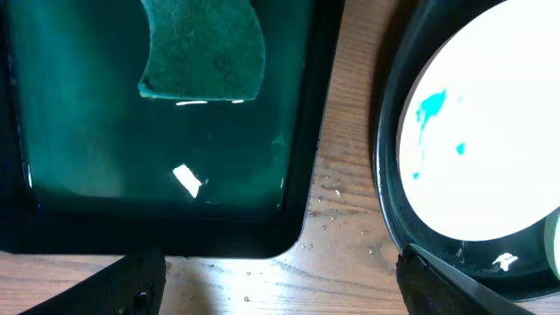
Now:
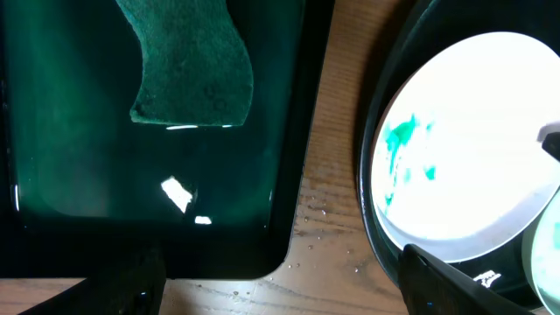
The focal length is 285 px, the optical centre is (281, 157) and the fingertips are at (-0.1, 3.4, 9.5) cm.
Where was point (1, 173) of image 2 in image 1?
[13, 151]
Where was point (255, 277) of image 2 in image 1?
[266, 258]
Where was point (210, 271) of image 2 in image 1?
[221, 251]
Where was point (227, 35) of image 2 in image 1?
[237, 2]
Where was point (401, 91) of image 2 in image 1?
[432, 61]
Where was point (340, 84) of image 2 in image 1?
[356, 57]
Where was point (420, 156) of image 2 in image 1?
[449, 130]
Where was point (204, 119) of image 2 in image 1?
[214, 92]
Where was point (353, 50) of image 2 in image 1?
[369, 19]
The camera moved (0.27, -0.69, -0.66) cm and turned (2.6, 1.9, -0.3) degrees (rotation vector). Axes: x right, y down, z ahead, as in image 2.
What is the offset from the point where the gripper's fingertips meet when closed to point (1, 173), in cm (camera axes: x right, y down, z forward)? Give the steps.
Same point in image 1: (13, 151)
Lens distortion: small
Without the rotation = (13, 151) rotated by (-2.6, -1.9, 0.3) degrees = (-5, 162)
Shift in y = 162 - 173 = -11 px
Pixels from centre = 162 - 157 = 5 px
Depth = (focal length * move down - pixels from centre * move ahead) / shift = (285 * (-0.69) - 5 * (-0.66)) / (-11) = (-196.65 - (-3.3)) / (-11) = -193.35 / (-11) = 17.6 cm
Right of the camera ~ -17.5 cm
Down from the camera ~ 1.0 cm
From the fingertips = (right, down, depth) - fingertips = (-17.5, 1.0, 17.6) - (-0.1, 3.4, 9.5) = (-17.4, -2.4, 8.1) cm
Is that point where the fingertips would close? no
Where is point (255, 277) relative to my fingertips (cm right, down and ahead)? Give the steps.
Same point in image 1: (266, 258)
Lens distortion: small
Without the rotation = (266, 258) rotated by (-2.6, -1.9, 0.3) degrees = (256, 273)
Shift in y = 273 - 277 = -4 px, too small to triangulate
Depth by eye ~ 18.3 cm
Right of the camera = (x - centre x) * depth / focal length = (255 - 281) * 18.3 / 285 = -1.7 cm
Down from the camera = (y - centre y) * depth / focal length = (277 - 157) * 18.3 / 285 = 7.7 cm
From the fingertips = (right, down, depth) - fingertips = (-1.7, 7.7, 18.3) - (-0.1, 3.4, 9.5) = (-1.6, 4.3, 8.8) cm
Is that point where the fingertips would close? no
